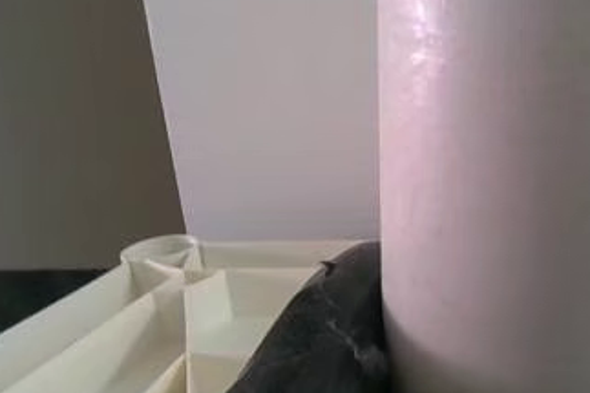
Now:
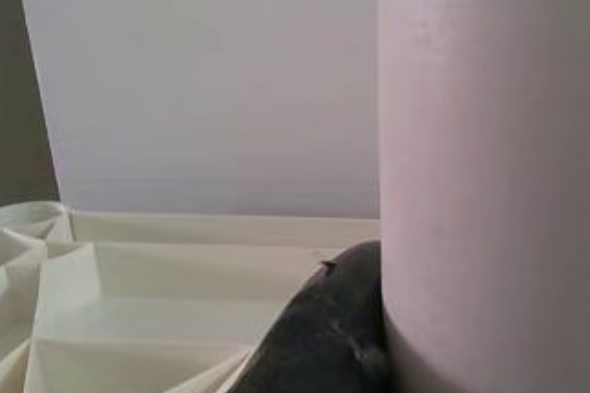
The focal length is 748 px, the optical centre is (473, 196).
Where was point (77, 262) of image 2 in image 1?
[210, 287]
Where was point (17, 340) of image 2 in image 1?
[172, 356]
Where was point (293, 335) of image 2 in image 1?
on the gripper
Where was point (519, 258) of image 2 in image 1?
moved
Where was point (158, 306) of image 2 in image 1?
hidden
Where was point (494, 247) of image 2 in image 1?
moved
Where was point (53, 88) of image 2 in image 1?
[178, 131]
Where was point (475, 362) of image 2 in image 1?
moved
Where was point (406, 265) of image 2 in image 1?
on the gripper
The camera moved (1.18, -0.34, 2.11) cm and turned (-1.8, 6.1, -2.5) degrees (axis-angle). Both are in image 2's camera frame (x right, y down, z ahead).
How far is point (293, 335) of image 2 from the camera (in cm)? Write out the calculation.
Same point in image 1: it moves with the camera, so can't triangulate
Depth by eye ≈ 6.9 cm
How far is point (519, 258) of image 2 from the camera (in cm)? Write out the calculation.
Same point in image 1: it moved, so can't triangulate
Depth by eye ≈ 6.2 cm
